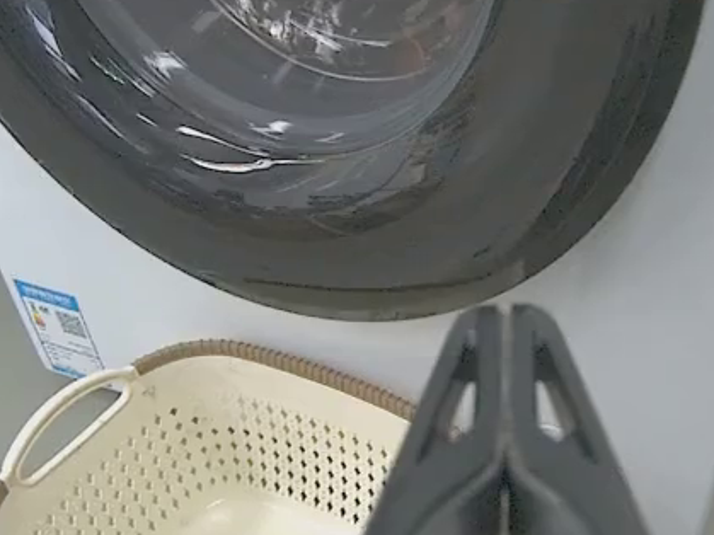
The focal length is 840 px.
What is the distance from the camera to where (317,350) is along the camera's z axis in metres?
0.63

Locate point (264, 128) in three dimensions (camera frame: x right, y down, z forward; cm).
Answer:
(-5.7, -8.9, 55.3)

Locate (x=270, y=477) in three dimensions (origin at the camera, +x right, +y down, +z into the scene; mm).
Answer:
(-70, 174, 704)

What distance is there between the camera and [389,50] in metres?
0.49

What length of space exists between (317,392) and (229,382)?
0.08 meters

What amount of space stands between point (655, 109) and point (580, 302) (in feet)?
0.55

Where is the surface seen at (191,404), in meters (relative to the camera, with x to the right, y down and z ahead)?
(-0.127, 0.107, 0.675)

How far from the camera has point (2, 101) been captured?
57.7 centimetres

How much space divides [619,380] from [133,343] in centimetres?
41.8

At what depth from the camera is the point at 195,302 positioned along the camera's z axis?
67.0 cm

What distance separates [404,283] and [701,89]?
201 millimetres

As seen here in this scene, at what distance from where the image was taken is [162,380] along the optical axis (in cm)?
65.8

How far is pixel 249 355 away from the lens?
2.122ft

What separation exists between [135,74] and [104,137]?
0.04m

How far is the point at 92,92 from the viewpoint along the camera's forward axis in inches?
21.81

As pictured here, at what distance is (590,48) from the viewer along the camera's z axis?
361 mm

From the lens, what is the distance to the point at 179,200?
55.1cm

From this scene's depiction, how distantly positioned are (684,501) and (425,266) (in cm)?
25.8
